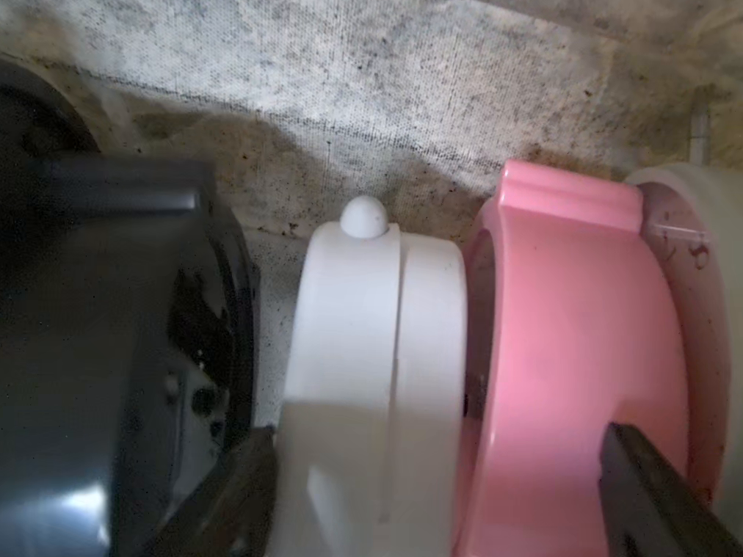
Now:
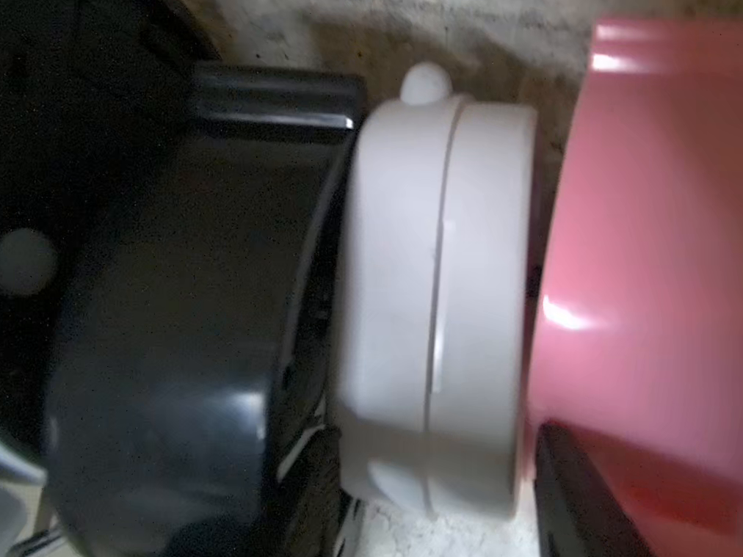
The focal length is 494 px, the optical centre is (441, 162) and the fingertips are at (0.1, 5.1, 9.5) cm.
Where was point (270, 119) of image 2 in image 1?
[129, 206]
